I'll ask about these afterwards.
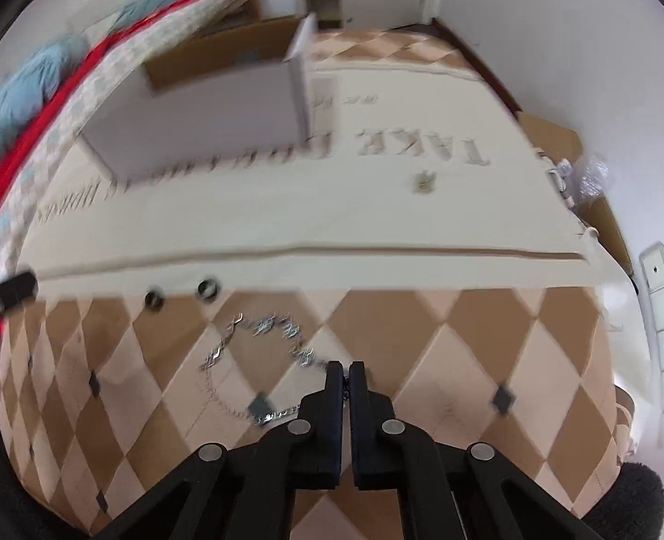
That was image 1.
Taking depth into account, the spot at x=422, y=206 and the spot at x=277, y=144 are 11.0cm apart.
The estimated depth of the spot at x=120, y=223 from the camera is 17.8cm.
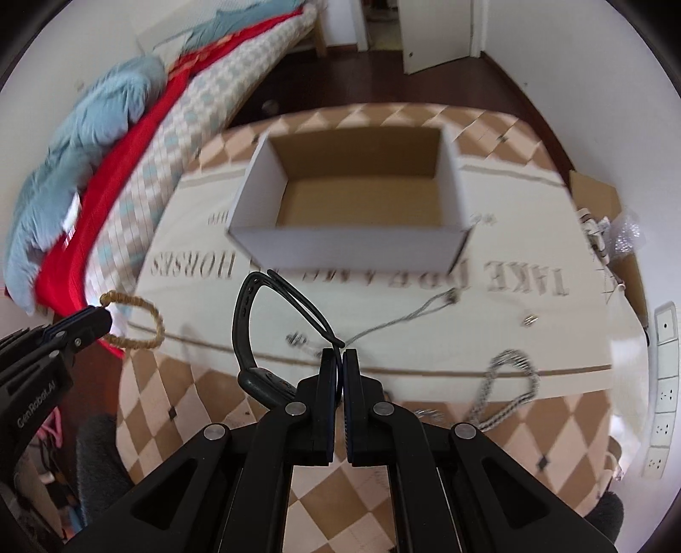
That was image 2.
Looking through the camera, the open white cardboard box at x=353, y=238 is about 18.0cm away.
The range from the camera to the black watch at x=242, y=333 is 12.3cm.
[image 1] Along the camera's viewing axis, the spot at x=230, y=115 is 16.0cm out.
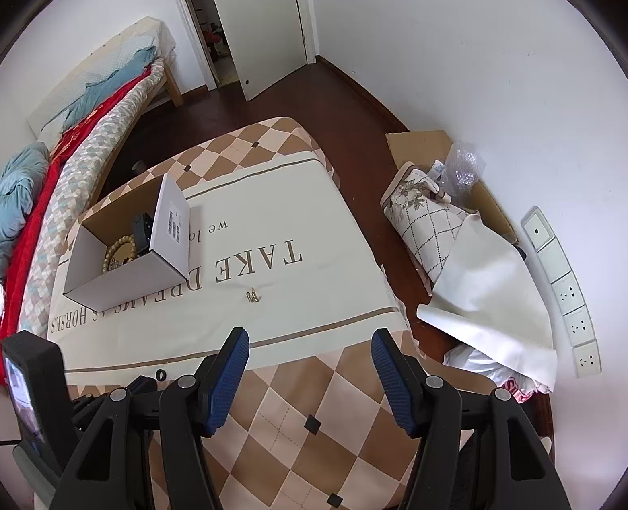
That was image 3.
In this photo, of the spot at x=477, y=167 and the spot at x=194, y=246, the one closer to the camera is the spot at x=194, y=246.
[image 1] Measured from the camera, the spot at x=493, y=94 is 23.0cm away.
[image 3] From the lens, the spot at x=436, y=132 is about 65.5cm away.
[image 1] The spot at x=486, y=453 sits 5.8cm from the camera.
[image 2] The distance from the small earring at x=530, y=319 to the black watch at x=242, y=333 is 22.8cm.
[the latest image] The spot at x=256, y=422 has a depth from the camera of 18.0cm.
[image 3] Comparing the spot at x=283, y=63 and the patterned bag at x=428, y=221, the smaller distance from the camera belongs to the patterned bag at x=428, y=221.
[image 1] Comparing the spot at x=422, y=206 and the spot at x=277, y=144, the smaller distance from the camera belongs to the spot at x=422, y=206.
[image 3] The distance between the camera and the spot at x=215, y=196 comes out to 31.8cm.
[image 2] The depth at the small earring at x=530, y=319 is 18.7cm.
